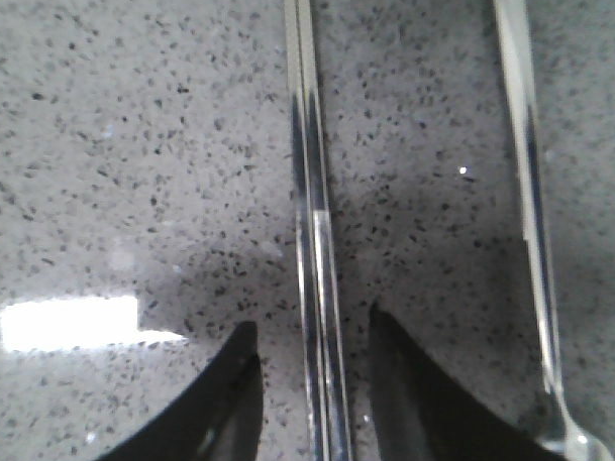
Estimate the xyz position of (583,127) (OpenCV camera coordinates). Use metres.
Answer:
(0.081, -0.030, 0.147)

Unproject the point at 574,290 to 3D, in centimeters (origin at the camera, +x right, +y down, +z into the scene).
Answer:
(8.0, 1.8, 15.1)

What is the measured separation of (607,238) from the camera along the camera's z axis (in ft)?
0.493

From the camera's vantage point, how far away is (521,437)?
0.069 m

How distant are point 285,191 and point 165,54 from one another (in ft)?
0.169

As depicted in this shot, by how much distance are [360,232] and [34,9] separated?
0.112 meters

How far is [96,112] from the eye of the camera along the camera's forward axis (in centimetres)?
14.2

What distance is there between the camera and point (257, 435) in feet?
0.330

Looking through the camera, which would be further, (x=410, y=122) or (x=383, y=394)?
(x=410, y=122)

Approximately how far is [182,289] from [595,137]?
0.130 meters

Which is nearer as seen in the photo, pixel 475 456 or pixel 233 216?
pixel 475 456

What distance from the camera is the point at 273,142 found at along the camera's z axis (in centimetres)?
14.4

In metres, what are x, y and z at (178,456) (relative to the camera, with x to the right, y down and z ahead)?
(-0.017, 0.029, 0.066)

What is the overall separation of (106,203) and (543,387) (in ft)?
0.464

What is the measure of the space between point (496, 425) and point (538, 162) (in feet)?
0.321

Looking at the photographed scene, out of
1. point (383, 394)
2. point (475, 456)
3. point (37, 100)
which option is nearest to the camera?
point (475, 456)

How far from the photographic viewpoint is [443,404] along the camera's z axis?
0.077 meters

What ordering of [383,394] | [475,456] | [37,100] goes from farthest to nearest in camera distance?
[37,100] > [383,394] > [475,456]

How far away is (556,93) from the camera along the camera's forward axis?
14.6cm

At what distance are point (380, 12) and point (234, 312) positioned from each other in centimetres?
9.7

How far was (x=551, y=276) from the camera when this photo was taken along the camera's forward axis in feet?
0.491

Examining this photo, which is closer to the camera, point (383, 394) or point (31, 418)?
point (383, 394)

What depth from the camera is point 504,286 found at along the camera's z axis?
0.493 feet
